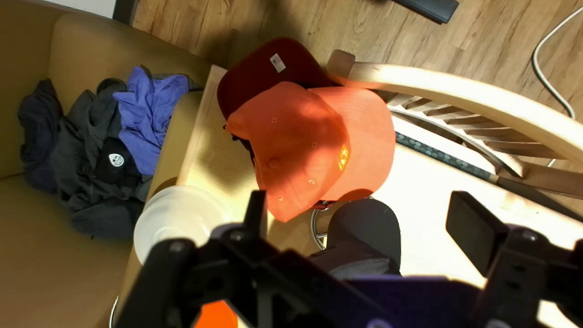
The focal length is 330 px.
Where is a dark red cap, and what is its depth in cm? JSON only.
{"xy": [262, 75], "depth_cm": 53.4}
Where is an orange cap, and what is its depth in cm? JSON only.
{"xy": [298, 143], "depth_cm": 43.0}
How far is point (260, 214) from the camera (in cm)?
13.2
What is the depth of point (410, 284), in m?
0.094
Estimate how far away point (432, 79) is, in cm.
41.0
